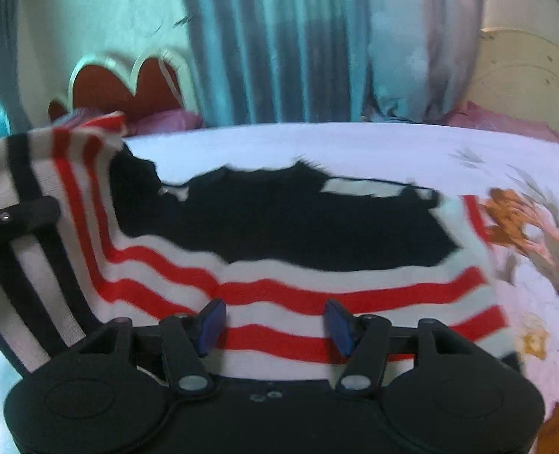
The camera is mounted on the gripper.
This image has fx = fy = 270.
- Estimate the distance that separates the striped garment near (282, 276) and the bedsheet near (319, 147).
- 8.7 in
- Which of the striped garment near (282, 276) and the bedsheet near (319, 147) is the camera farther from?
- The bedsheet
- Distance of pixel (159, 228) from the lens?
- 10.0 in
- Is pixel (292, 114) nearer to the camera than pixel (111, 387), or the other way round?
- Pixel (111, 387)
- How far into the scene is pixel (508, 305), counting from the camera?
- 6.0 in
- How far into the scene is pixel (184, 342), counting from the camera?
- 2.9 in
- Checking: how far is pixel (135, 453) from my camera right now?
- 1.3 in
